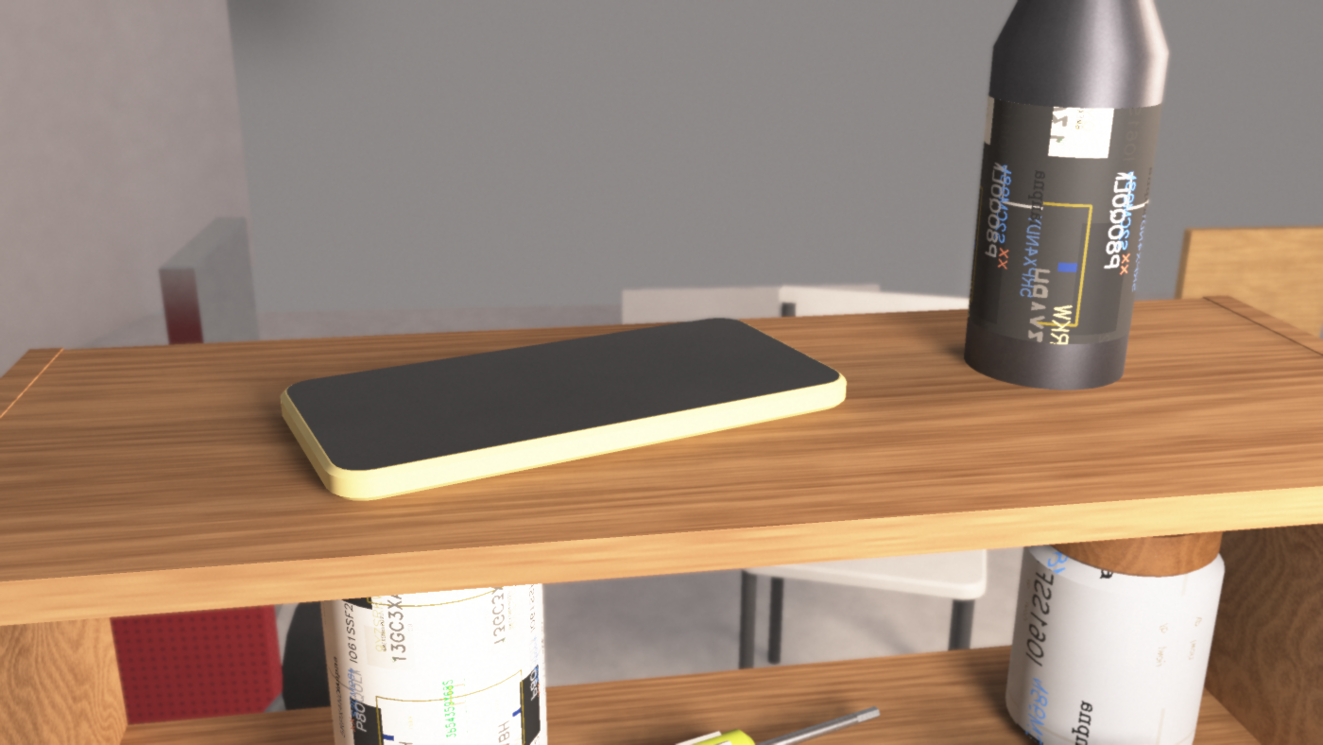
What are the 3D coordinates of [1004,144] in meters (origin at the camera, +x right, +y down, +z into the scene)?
(0.103, -0.069, 0.368)

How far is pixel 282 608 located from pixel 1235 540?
8.883 ft

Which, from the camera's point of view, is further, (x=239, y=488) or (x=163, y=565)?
(x=239, y=488)

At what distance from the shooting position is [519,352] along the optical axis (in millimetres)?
386

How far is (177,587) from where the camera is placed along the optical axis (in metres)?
0.27

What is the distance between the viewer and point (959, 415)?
0.36 m

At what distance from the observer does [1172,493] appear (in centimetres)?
31.0

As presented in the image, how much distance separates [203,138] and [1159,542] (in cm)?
548.5

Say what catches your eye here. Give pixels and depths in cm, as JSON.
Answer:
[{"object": "phone", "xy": [547, 405], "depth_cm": 34.3}]

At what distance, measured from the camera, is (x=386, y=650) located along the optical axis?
13.47 inches

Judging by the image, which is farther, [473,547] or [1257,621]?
[1257,621]

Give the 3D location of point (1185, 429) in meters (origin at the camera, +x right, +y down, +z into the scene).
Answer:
(0.150, 0.016, 0.350)

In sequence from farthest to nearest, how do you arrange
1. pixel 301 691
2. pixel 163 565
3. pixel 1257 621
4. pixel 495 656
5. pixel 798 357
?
pixel 301 691, pixel 1257 621, pixel 798 357, pixel 495 656, pixel 163 565

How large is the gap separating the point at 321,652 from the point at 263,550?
41.6cm

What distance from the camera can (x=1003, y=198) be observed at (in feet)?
1.22

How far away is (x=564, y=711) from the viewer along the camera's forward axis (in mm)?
472

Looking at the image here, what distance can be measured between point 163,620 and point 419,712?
6.878ft

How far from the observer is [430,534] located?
0.29 m
